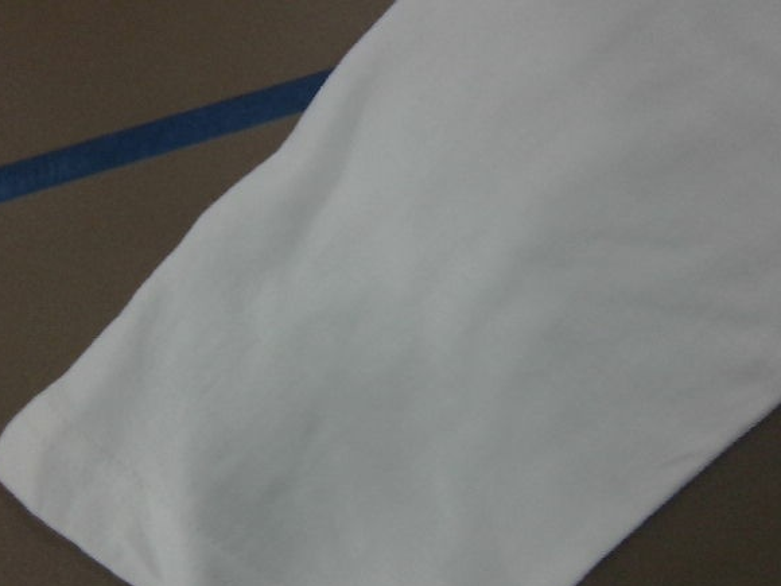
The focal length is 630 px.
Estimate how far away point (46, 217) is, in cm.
16.7
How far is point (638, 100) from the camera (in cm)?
17.5
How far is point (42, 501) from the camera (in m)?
0.16
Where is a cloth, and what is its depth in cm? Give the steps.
Location: (420, 369)
Opposite edges: (282, 145), (667, 497)
Apparent size = sqrt((667 - 282)**2 + (497 - 145)**2) = 522 px
Physical size ~ 13.7 cm
Depth = focal length * physical size / apparent size = 630 * 13.7 / 522 = 16.5 cm
